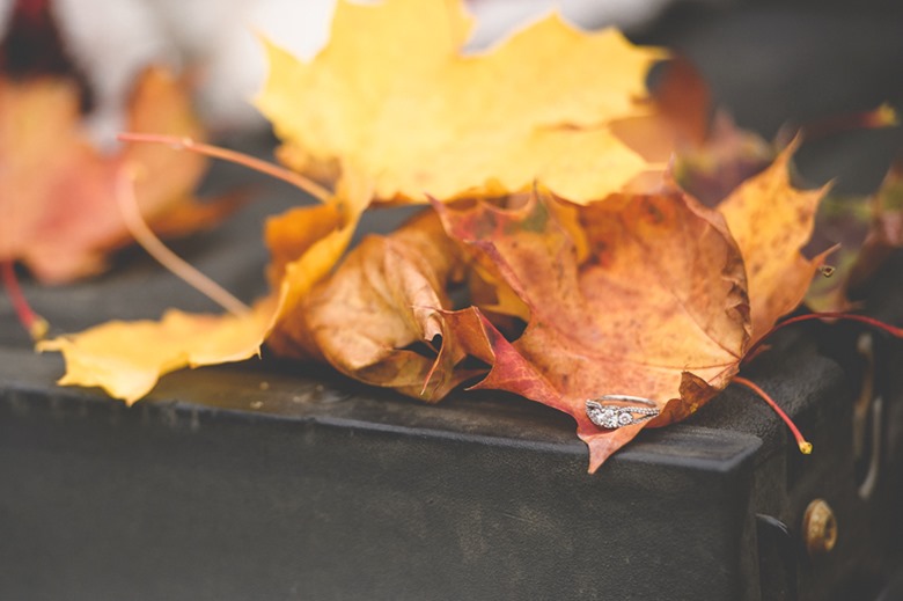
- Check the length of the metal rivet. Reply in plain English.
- I'd say 1.4 cm.
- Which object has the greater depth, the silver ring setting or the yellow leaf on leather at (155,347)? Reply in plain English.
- The yellow leaf on leather, I'd say.
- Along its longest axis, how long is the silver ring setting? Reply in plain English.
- It measures roughly 1.8 cm.
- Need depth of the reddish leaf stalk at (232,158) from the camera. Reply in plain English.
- It's 41.4 cm away.
